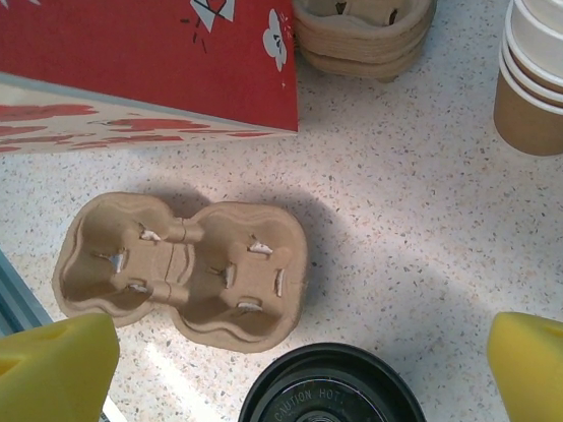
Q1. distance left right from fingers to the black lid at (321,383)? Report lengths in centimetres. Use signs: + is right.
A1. 1.0

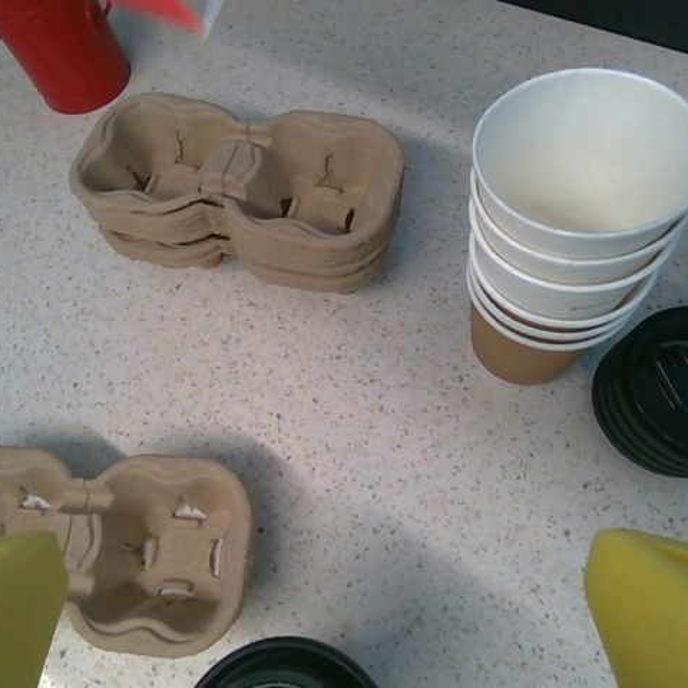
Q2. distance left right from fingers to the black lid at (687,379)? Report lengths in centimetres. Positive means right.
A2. 20.6

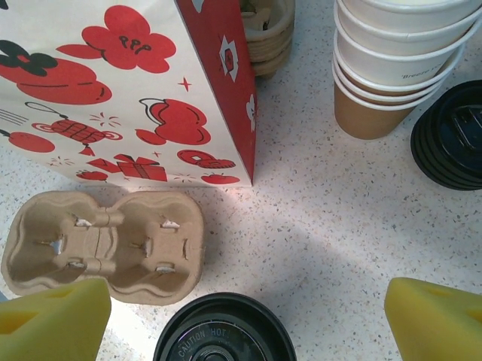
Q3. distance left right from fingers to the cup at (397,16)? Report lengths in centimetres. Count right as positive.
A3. 7.8

